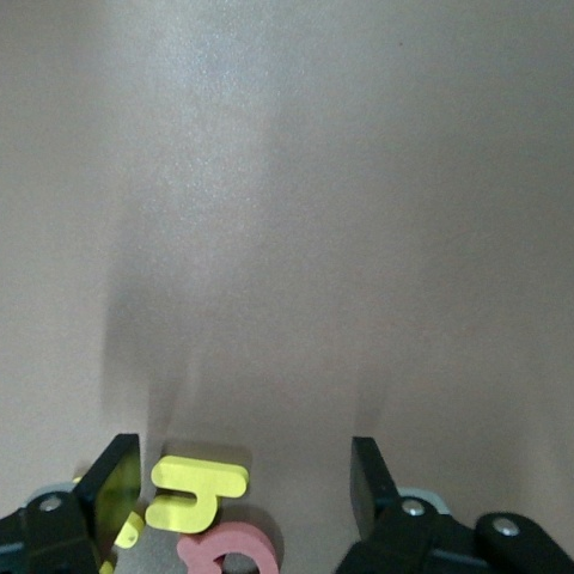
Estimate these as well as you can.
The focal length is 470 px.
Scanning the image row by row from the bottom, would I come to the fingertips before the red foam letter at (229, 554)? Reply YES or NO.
NO

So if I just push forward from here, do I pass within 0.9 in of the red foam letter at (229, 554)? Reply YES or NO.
NO

